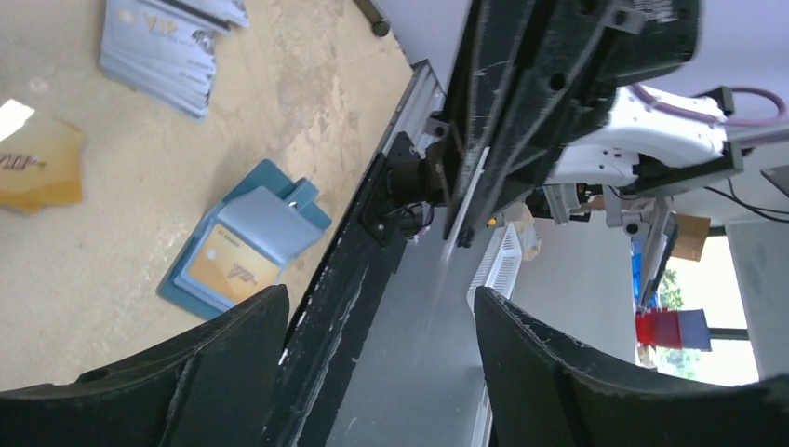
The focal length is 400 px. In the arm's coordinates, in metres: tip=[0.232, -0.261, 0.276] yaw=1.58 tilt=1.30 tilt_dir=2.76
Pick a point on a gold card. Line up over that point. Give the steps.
Gold card: pixel (234, 270)
Where the gripper would land: (102, 310)
Error right in the image ~ 0.096 m
Error up in the image ~ 0.041 m
Image right, in the arm's axes = (cos(yaw), sin(yaw)) = (cos(1.58), sin(1.58)) = (-0.009, 1.000)
Image up, in the arm's axes = (-sin(yaw), cos(yaw)) = (-1.000, -0.009)
Move = error right * image right + error up * image up = 0.096 * (-0.009, 1.000) + 0.041 * (-1.000, -0.009) = (-0.042, 0.096) m
Target = tip + move = (0.232, -0.261) + (-0.042, 0.096) = (0.190, -0.165) m
Distance to move = sqrt((-0.042)**2 + 0.096**2) = 0.105 m
Lined up before moving (within 0.02 m)? 0.105 >= 0.02, so no
